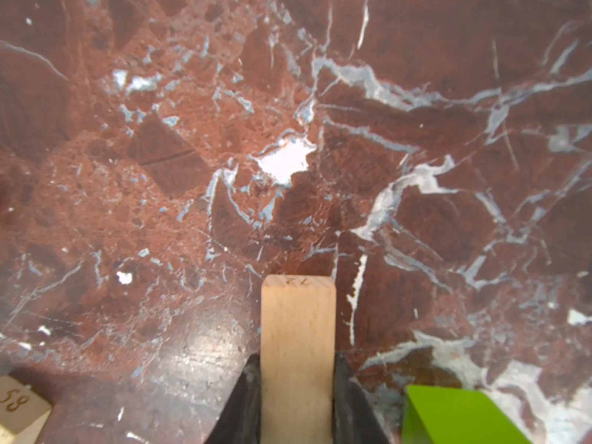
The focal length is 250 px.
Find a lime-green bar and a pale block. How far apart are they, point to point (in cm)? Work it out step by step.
Lime-green bar: at (447, 415), depth ≈ 8.3 cm
Pale block: at (298, 299), depth ≈ 8.3 cm
Gap in the image plane ≈ 6.1 cm
Depth gap = 8.3 − 8.3 = 0.0 cm
Total distance = √(gap in the image plane² + depth gap²) = √(6.1² + 0.0²) = 6.1 cm
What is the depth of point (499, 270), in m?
0.092
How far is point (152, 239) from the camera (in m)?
0.100
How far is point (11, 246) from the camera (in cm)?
10.4
